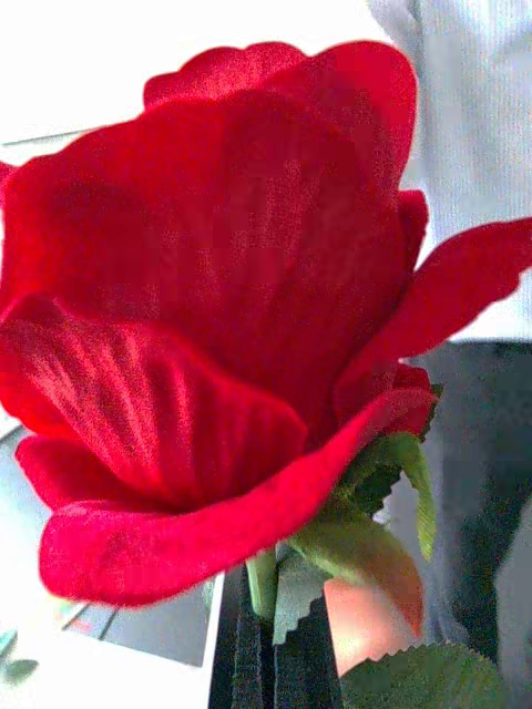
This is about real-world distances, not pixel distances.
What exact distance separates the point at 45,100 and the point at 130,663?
1933mm

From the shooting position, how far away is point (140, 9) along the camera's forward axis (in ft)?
4.891

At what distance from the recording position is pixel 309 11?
4.538 feet

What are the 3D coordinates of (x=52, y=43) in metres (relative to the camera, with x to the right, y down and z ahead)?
(-0.770, -1.159, 1.596)

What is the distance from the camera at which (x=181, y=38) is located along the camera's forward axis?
1499 millimetres

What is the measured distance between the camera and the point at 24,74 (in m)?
1.659

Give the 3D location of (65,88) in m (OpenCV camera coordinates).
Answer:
(-0.744, -1.027, 1.648)

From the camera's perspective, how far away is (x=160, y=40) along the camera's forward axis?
1517 millimetres

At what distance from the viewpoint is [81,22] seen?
5.075 feet

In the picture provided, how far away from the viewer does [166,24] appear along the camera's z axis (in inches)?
58.80

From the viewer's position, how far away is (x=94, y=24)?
154.2cm

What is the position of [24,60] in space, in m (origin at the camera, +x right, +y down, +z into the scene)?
(-0.896, -1.126, 1.638)

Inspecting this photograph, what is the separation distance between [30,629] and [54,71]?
6.110 ft

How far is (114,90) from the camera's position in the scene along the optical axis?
5.310ft
